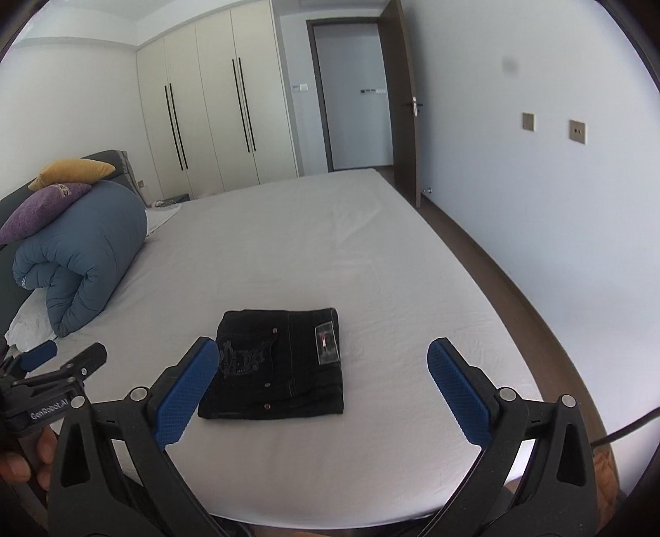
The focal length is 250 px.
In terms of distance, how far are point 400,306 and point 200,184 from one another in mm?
2593

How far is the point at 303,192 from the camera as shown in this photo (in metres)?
1.366

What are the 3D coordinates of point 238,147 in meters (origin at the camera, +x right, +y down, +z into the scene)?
(-0.871, -1.199, 2.224)

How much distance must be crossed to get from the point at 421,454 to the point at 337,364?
0.712 feet

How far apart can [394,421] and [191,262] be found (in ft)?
2.758

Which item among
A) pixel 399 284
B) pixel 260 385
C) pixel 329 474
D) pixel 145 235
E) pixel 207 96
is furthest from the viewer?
pixel 207 96

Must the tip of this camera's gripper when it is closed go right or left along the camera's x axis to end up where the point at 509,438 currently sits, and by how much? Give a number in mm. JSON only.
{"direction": "right", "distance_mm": 50}

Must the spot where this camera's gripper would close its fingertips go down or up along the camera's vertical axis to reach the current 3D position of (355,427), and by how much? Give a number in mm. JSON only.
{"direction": "down", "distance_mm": 218}

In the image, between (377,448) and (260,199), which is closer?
(377,448)

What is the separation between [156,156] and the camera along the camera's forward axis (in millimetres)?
2150

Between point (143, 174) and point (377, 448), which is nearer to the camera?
point (377, 448)

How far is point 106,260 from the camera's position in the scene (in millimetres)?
667

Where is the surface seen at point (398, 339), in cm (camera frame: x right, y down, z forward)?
(14.7, 14.4, 48.3)

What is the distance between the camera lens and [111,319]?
2.006 feet

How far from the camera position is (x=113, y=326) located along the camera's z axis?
58.4 cm

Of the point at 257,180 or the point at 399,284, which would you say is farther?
the point at 257,180

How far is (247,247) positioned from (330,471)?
2.528 ft

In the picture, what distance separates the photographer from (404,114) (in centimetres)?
201.3

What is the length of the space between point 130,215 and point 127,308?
0.508 m

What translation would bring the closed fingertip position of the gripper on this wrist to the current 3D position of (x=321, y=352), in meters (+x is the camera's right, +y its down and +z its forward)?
(-0.008, 0.121, 0.327)

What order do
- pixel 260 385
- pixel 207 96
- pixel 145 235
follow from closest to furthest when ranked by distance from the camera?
1. pixel 260 385
2. pixel 145 235
3. pixel 207 96

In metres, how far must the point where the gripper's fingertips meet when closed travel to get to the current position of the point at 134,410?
0.098

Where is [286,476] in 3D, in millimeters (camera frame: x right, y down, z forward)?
(-60, 314, 285)

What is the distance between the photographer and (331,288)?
64.5cm

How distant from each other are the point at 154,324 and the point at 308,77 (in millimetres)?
2811

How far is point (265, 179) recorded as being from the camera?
8.039 feet

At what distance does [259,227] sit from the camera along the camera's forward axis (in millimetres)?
1037
